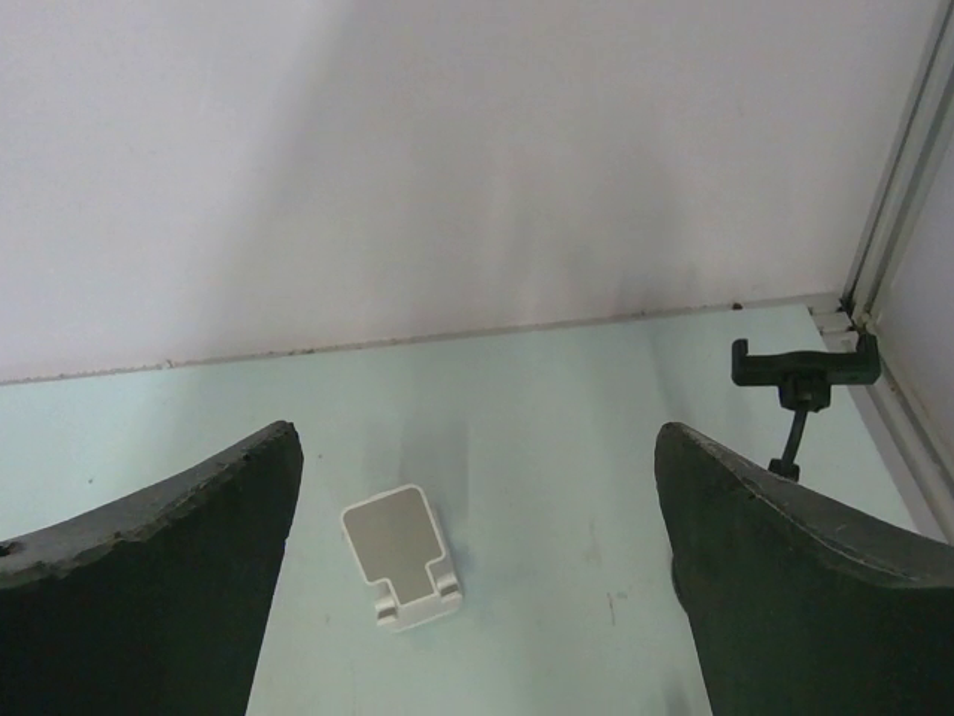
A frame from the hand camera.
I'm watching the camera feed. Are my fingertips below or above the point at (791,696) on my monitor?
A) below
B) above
B) above
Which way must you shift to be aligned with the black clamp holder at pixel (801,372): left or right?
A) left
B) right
B) right
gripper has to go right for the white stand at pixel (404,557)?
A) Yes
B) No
B) No
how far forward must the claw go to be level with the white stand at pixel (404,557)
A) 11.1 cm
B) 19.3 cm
A) 11.1 cm
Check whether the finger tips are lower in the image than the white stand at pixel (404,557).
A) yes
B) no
B) no
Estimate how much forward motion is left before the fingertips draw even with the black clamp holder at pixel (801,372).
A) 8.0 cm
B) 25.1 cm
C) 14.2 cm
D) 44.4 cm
C) 14.2 cm
